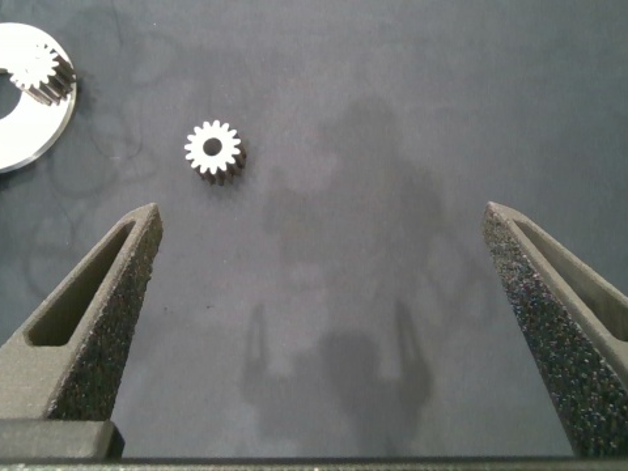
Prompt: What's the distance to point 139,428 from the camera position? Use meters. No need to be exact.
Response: 0.29 m

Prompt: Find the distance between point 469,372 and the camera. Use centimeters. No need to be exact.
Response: 30 cm

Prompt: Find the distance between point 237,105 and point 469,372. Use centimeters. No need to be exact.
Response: 27 cm

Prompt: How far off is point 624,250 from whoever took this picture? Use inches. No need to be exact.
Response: 12 in

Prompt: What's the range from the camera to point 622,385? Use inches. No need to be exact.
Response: 3 in

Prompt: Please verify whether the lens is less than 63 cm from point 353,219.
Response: yes

